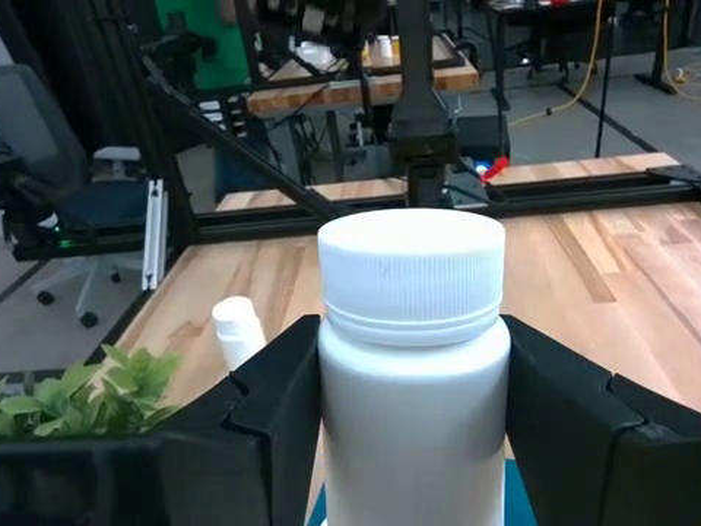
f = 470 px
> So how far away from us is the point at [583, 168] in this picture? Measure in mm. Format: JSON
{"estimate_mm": 737}
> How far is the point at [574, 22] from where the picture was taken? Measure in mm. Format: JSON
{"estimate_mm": 3931}
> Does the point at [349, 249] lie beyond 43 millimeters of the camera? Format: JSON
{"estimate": true}
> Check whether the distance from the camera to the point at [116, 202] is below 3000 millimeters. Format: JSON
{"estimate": true}
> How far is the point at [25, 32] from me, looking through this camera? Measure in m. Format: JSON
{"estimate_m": 3.053}
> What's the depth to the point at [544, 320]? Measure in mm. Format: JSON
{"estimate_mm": 462}
